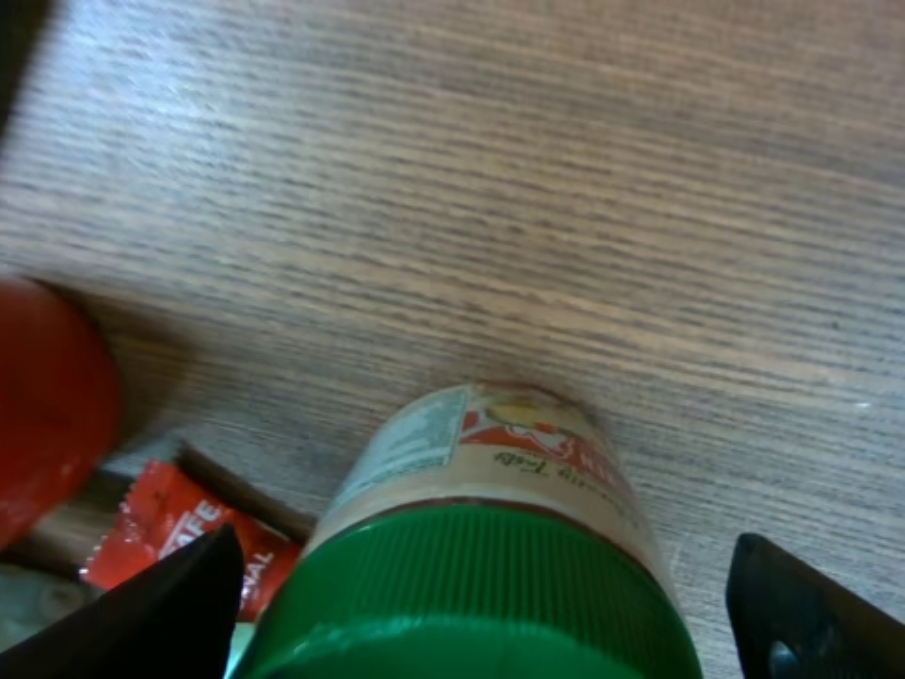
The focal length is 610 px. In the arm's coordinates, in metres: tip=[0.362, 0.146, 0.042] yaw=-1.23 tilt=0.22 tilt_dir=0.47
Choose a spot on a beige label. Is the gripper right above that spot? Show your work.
Beige label: at (491, 453)
Spot straight below the gripper: (491, 440)
Offset right in the picture ≈ 0.001 m
Offset up in the picture ≈ 0.017 m, ignoring height (the point only appears below the landing spot because of the viewpoint)
Picture right, in the arm's axes = (cos(yaw), sin(yaw)) = (cos(-1.23), sin(-1.23)) = (0.334, -0.942)
Picture up, in the arm's axes = (-sin(yaw), cos(yaw)) = (0.942, 0.334)
Move = offset right × picture right + offset up × picture up = 0.001 × (0.334, -0.942) + 0.017 × (0.942, 0.334) = (0.016, 0.005) m
Target = tip + move = (0.362, 0.146) + (0.016, 0.005) = (0.378, 0.151) m
Length of the move = √(0.016² + 0.005²) = 0.017 m
Lined up (within 0.02 m)? 0.017 < 0.02, so yes
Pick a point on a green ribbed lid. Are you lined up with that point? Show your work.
Green ribbed lid: at (474, 604)
Spot straight below the gripper: (491, 440)
Offset right in the picture ≈ 0.000 m
Offset up in the picture ≈ 0.014 m, ignoring height (the point only appears below the landing spot because of the viewpoint)
Picture right, in the arm's axes = (cos(yaw), sin(yaw)) = (cos(-1.23), sin(-1.23)) = (0.334, -0.942)
Picture up, in the arm's axes = (-sin(yaw), cos(yaw)) = (0.942, 0.334)
Move = offset right × picture right + offset up × picture up = 0.000 × (0.334, -0.942) + 0.014 × (0.942, 0.334) = (0.013, 0.005) m
Target = tip + move = (0.362, 0.146) + (0.013, 0.005) = (0.375, 0.151) m
Length of the move = √(0.013² + 0.005²) = 0.014 m
Lined up (within 0.02 m)? 0.014 < 0.02, so yes
